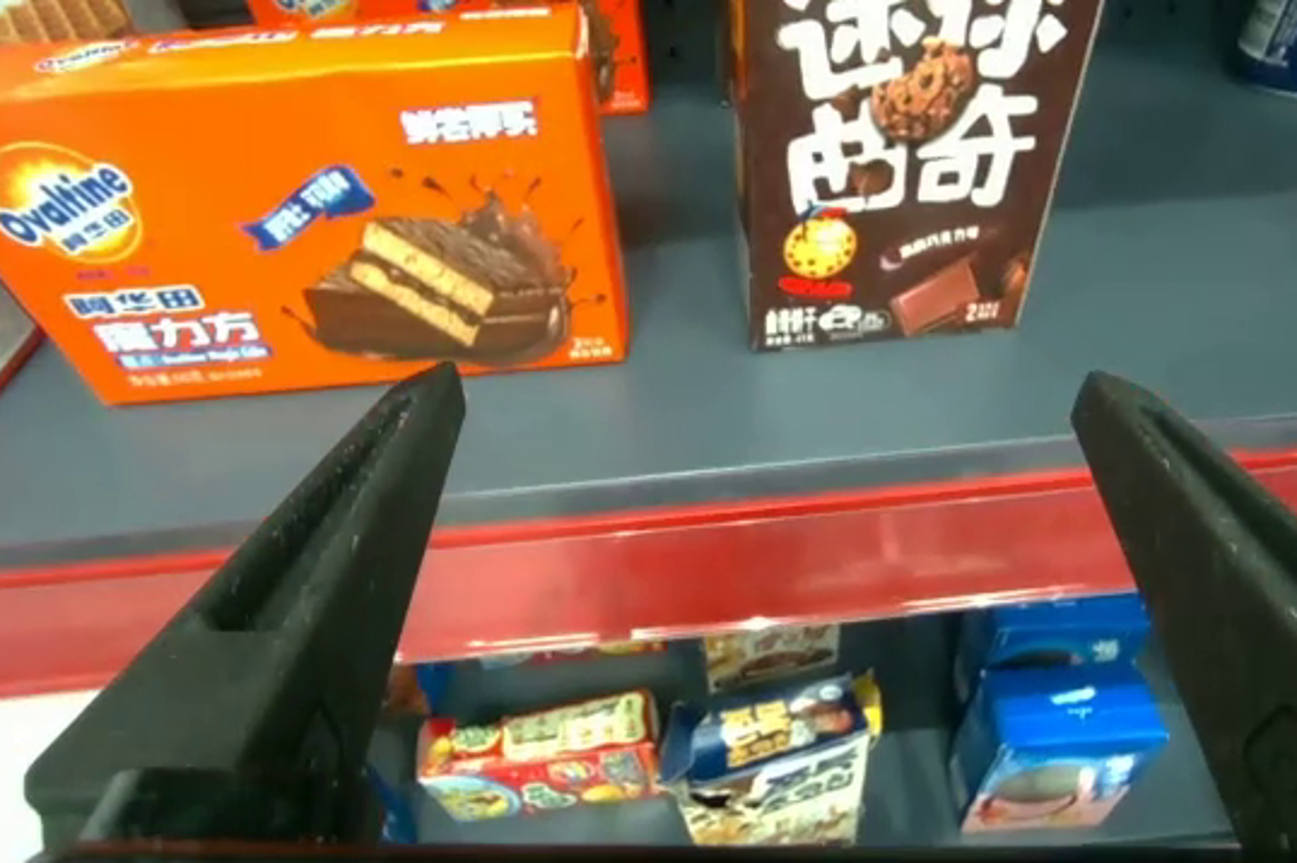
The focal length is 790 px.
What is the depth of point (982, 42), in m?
0.20
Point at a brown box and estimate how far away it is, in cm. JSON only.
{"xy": [914, 153], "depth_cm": 21.7}
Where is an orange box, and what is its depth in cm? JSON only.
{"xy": [297, 213], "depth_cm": 22.0}
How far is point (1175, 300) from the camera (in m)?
0.28
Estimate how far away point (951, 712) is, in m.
0.61
